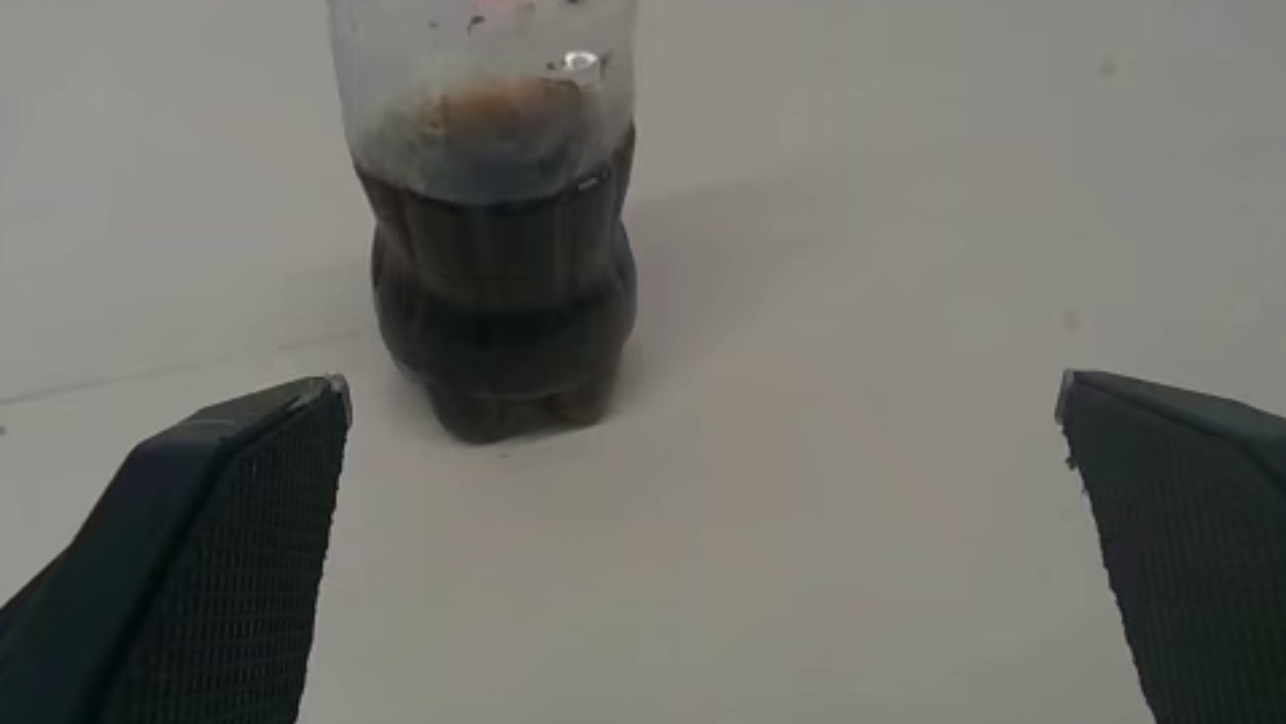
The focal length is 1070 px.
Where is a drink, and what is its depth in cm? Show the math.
Pixel: (504, 300)
Edges: (377, 311), (633, 275)
Size in pixels = √((633 − 377)² + (311 − 275)²) = 259 px
Real size ≈ 5.9 cm
Depth = focal length × real size / size in pixels = 1070 × 5.9 / 259 = 24.4 cm
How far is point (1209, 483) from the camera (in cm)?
7.9
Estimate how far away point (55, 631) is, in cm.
6.1
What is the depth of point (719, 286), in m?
0.294
